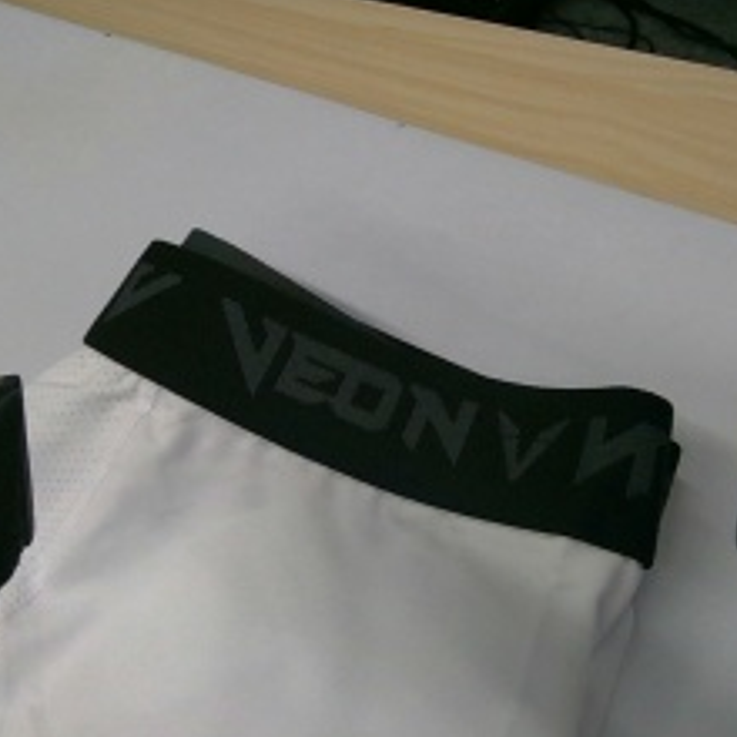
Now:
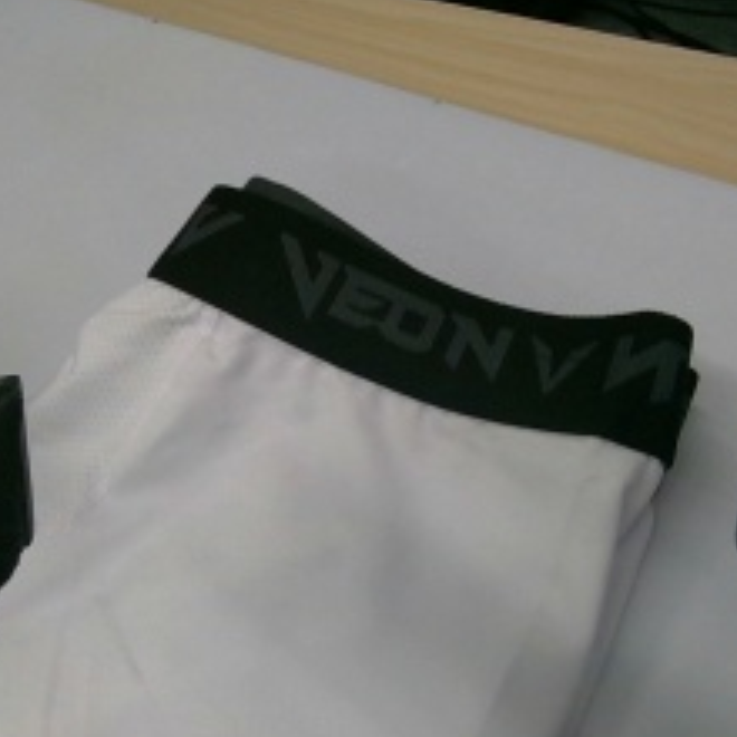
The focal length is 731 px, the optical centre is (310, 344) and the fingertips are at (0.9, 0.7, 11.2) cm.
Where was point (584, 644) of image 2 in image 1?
out of view
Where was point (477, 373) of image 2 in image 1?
[438, 455]
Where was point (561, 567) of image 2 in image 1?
[531, 684]
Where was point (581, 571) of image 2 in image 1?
[553, 689]
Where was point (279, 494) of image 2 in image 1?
[227, 588]
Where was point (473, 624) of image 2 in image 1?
out of view
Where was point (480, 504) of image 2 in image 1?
[443, 606]
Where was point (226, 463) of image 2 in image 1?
[169, 554]
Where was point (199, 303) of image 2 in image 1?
[136, 376]
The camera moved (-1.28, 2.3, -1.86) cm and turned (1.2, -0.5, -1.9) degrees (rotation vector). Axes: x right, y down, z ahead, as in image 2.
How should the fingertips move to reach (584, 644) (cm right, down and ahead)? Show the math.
In image 1: out of view, so can't triangulate
Depth by eye ≈ 15.5 cm
Right of the camera = (x - centre x) * depth / focal length = (584 - 310) * 15.5 / 731 = 5.8 cm
Down from the camera = (y - centre y) * depth / focal length = (644 - 344) * 15.5 / 731 = 6.4 cm
Offset = (right, down, depth) - fingertips = (5.8, 6.4, 15.5) - (0.9, 0.7, 11.2) = (4.9, 5.7, 4.3) cm
Between the fingers? no
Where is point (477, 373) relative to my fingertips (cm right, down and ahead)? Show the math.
In image 1: (438, 455)
Lens distortion: small
Corrected for the turn = (438, 455) rotated by (-1.2, 0.5, 1.9) degrees = (441, 475)
Parallax in y = 475 - 373 = 102 px
Pixels from centre = 475 - 344 = 131 px
Depth = (focal length * move down - pixels from centre * move ahead) / parallax = (731 * 2.3 - 131 * (-1.86)) / 102 = (1681.3 - (-243.66)) / 102 = 1924.96 / 102 = 18.9 cm
Right of the camera = (x - centre x) * depth / focal length = (477 - 310) * 18.9 / 731 = 4.3 cm
Down from the camera = (y - centre y) * depth / focal length = (373 - 344) * 18.9 / 731 = 0.7 cm
Offset = (right, down, depth) - fingertips = (4.3, 0.7, 18.9) - (0.9, 0.7, 11.2) = (3.4, 0.0, 7.7) cm
Between the fingers? no
